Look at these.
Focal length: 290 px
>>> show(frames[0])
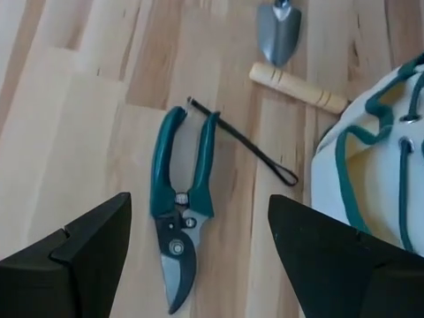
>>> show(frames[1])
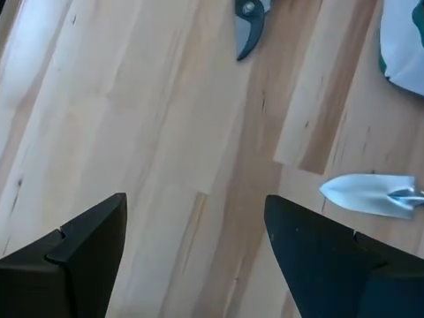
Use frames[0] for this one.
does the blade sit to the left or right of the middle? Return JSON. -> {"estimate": "right"}
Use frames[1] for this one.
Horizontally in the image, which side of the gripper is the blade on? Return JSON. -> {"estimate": "right"}
